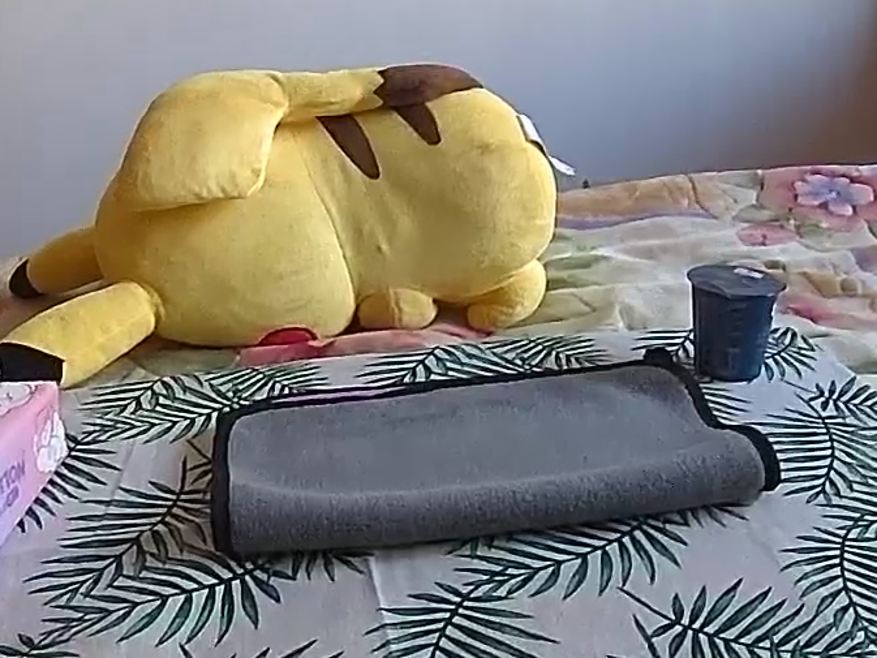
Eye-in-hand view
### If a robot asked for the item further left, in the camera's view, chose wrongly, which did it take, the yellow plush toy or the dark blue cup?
the dark blue cup

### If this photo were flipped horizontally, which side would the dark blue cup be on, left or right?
left

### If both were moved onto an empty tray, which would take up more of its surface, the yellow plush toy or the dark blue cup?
the yellow plush toy

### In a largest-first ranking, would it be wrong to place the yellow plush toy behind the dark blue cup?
yes

